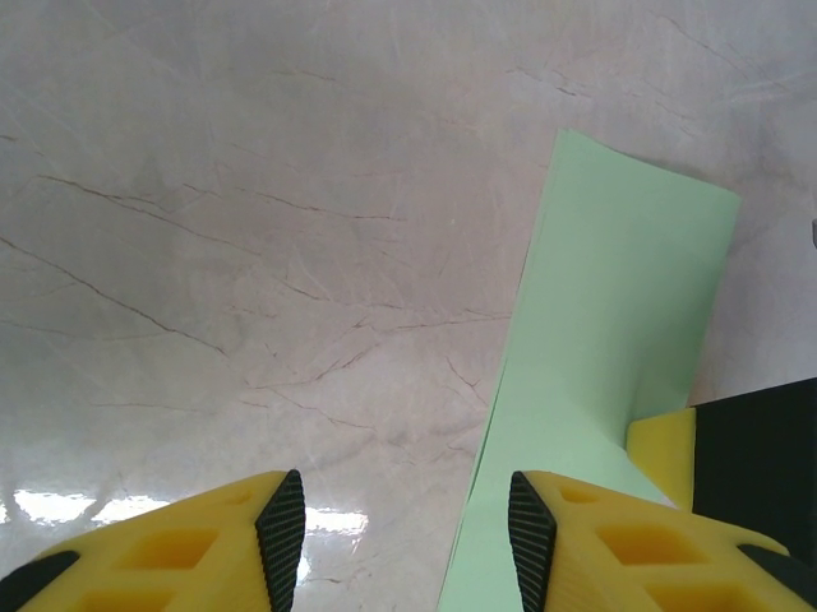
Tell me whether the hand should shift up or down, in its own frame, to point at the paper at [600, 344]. down
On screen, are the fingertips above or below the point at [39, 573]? above
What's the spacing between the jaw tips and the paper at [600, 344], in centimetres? 13.8
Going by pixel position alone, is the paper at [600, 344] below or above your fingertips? above
